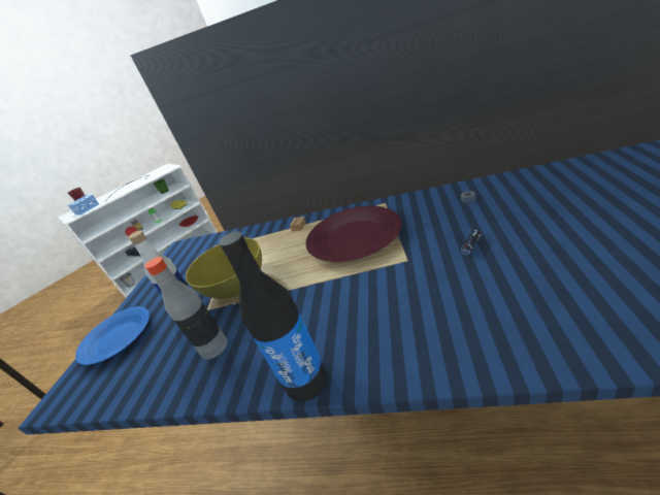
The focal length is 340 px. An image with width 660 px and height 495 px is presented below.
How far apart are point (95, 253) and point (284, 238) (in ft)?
5.952

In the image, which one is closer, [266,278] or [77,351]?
[266,278]

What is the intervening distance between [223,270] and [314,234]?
0.265 meters

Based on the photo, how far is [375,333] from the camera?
621 mm

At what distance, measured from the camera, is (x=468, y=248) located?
0.713 meters

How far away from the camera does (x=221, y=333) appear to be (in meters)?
0.695

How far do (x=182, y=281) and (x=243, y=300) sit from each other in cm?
42.2

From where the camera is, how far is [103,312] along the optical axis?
2.395m

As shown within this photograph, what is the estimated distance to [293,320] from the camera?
1.560 feet

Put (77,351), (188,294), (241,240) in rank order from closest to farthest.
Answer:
(241,240)
(188,294)
(77,351)

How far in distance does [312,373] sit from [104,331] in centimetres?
64.0

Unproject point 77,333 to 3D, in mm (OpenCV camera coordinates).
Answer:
(-1695, 579, 2270)

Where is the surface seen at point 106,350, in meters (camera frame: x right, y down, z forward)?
(-0.530, 0.244, 0.802)

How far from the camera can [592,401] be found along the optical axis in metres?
1.088

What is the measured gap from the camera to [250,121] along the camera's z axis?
50.78 inches

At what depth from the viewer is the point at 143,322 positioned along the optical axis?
2.738 feet

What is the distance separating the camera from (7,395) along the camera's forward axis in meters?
1.945

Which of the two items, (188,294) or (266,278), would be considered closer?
(266,278)

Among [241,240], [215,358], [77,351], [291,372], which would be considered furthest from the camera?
[77,351]

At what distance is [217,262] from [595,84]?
1.333 m

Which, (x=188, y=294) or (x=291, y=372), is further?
(x=188, y=294)

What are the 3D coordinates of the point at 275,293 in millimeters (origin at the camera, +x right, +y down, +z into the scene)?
(-73, 62, 455)

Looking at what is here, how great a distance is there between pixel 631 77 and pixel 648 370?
44.00 inches
